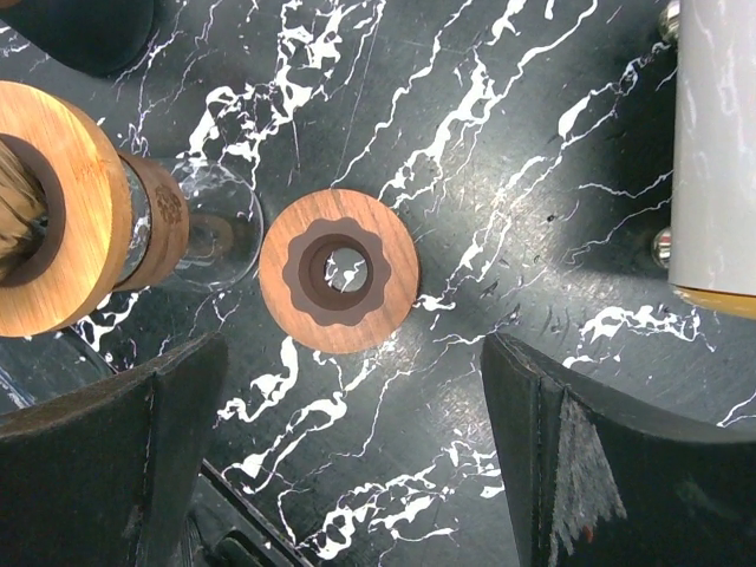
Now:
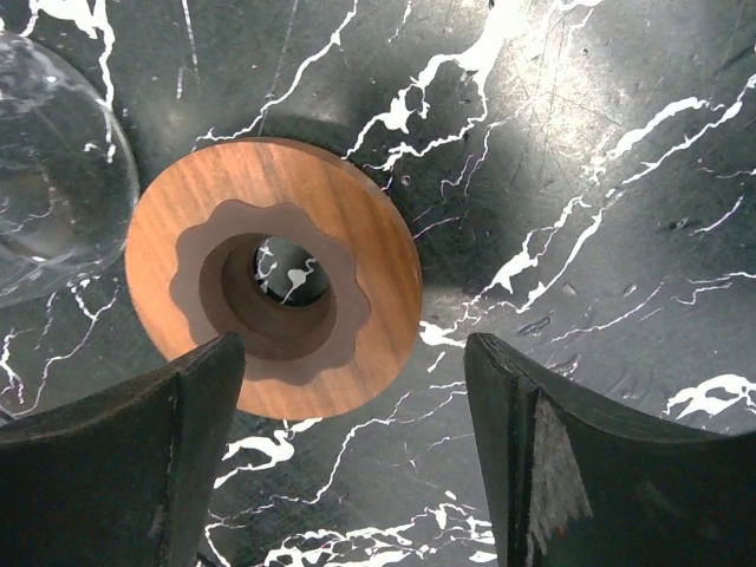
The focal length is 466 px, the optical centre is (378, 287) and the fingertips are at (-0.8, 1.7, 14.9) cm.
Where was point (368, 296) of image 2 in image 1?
[389, 263]
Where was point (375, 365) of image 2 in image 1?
[396, 306]
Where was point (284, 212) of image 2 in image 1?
[345, 221]
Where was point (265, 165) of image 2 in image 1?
[336, 200]
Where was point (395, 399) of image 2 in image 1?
[412, 353]
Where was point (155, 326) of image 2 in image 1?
[271, 298]
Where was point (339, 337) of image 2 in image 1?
[375, 290]
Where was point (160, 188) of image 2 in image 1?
[282, 217]
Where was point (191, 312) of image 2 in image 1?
[293, 285]
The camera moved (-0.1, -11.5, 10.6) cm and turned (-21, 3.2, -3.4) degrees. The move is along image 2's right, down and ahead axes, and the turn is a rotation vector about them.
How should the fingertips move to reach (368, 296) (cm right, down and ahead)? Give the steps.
Match in image 1: (389, 263)
Lens distortion: small
With the camera's turn undone = (389, 263) rotated by (21, -3.2, 3.4) degrees = (369, 80)
Shift in y = 80 − 296 = -216 px
Pixels from centre = 80 − 287 = -207 px
Depth = (focal length × move down − pixels from centre × move ahead) ÷ shift = (466 × (-11.5) − (-207) × 10.6) ÷ (-216) = (-5359 − (-2194.2)) ÷ (-216) = -3164.8 ÷ (-216) = 14.7 cm
Right of the camera = (x − centre x) × depth ÷ focal length = (368 − 378) × 14.7 ÷ 466 = -0.3 cm
Down from the camera = (y − centre y) × depth ÷ focal length = (296 − 287) × 14.7 ÷ 466 = 0.3 cm
From the fingertips = (right, down, depth) − fingertips = (-0.3, 0.3, 14.7) − (-0.8, 1.7, 14.9) = (0.5, -1.4, -0.2) cm
Between the fingers? maybe
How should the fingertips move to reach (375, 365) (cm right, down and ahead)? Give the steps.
Match in image 1: (396, 306)
Lens distortion: small
With the camera's turn undone = (396, 306) rotated by (21, -3.2, 3.4) degrees = (374, 130)
Shift in y = 130 − 365 = -235 px
Pixels from centre = 130 − 287 = -157 px
Depth = (focal length × move down − pixels from centre × move ahead) ÷ shift = (466 × (-11.5) − (-157) × 10.6) ÷ (-235) = (-5359 − (-1664.2)) ÷ (-235) = -3694.8 ÷ (-235) = 15.7 cm
Right of the camera = (x − centre x) × depth ÷ focal length = (375 − 378) × 15.7 ÷ 466 = -0.1 cm
Down from the camera = (y − centre y) × depth ÷ focal length = (365 − 287) × 15.7 ÷ 466 = 2.6 cm
From the fingertips = (right, down, depth) − fingertips = (-0.1, 2.6, 15.7) − (-0.8, 1.7, 14.9) = (0.7, 0.9, 0.8) cm
Between the fingers? maybe
